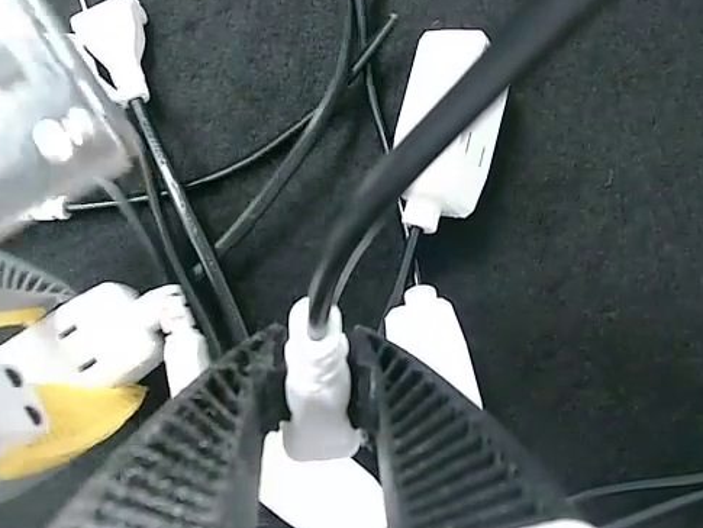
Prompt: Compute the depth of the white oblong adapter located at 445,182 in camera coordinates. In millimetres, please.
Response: roughly 192 mm

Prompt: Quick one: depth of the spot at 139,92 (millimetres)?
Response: roughly 227 mm

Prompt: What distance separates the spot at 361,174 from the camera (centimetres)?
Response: roughly 21.7 cm

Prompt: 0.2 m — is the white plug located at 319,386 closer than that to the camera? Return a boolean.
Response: true

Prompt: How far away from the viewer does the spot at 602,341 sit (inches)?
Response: roughly 7.5 in

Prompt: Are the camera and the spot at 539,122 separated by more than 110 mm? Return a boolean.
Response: true

